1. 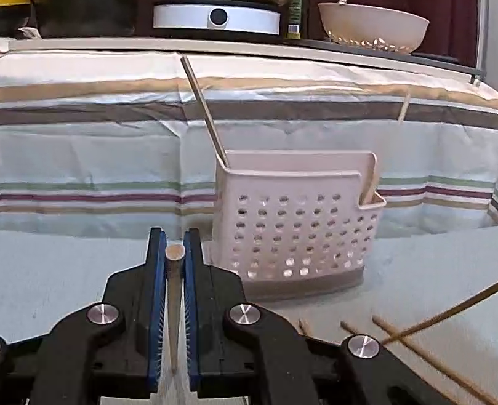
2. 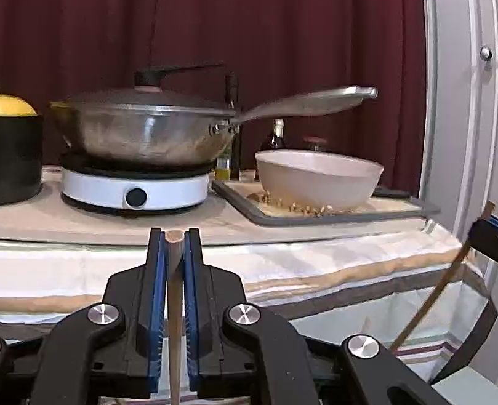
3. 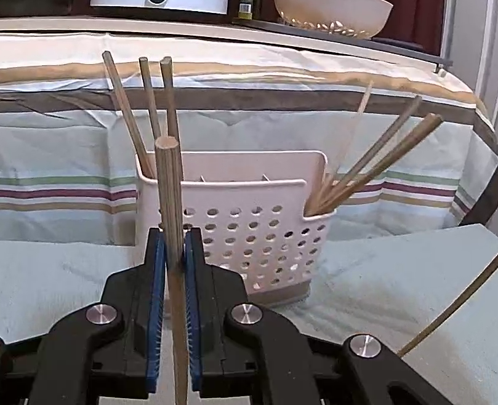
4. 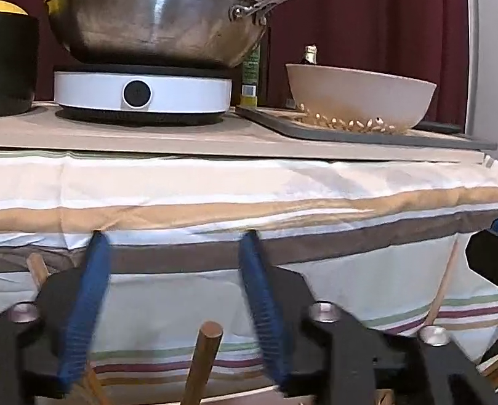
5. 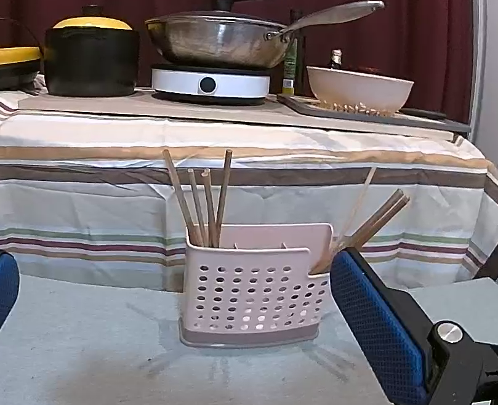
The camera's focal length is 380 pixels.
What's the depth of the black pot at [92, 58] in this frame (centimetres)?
66.5 centimeters
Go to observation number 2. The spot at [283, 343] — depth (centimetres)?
7.7 centimeters
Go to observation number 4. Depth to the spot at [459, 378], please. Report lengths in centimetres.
7.1 centimeters
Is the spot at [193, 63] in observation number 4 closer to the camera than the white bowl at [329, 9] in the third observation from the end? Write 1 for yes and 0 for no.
1
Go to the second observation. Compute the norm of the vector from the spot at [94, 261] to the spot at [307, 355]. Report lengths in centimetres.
42.0 centimeters
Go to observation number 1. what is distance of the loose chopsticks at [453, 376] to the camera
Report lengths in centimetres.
29.5 centimeters
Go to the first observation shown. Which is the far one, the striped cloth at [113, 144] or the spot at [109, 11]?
the spot at [109, 11]
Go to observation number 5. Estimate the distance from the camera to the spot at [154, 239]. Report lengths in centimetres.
62.5 centimeters
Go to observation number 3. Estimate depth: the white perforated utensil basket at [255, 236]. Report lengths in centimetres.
32.8 centimeters
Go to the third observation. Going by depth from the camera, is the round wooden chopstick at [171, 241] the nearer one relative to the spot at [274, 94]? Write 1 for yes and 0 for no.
1
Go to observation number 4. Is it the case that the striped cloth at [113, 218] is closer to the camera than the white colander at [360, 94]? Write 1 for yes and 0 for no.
1
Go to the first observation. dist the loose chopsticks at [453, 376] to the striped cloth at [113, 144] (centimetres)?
51.7 centimeters
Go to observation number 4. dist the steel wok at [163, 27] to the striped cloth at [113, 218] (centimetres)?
21.5 centimeters
